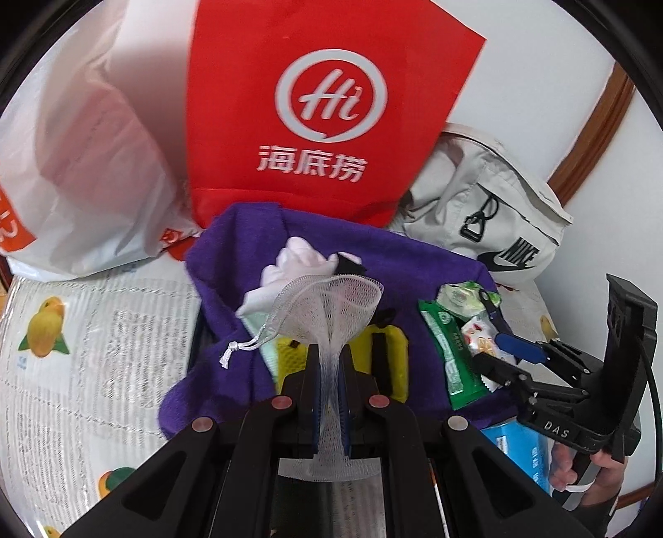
> Tell me the distance from the camera to the point at (279, 240). Give it in centimeters. No need to be exact.
About 24 centimetres
> How far does the point at (402, 413) sit from the point at (452, 408)? Give it in centimeters. No need to be exact.
About 18 centimetres
> If I drew a straight line from the point at (385, 359) to the point at (451, 364), how long would it be? Give it in centimeters. No need to be exact.
About 9 centimetres
> Which would the camera see as farther away: the point at (452, 408) or the point at (226, 92)?
The point at (452, 408)
> What's the distance to the point at (451, 364) from the camera position? Give it in centimeters. No need to be exact.
About 23 centimetres
> 32 centimetres: is the point at (339, 161) farther than that from the camera? (yes/no)
No
> what is distance of the point at (402, 413) to the camera
Give it in centimeters. No need to be exact.
About 7 centimetres
> distance from camera to the point at (385, 359)? Give it in centimeters. No need to be exact.
About 19 centimetres
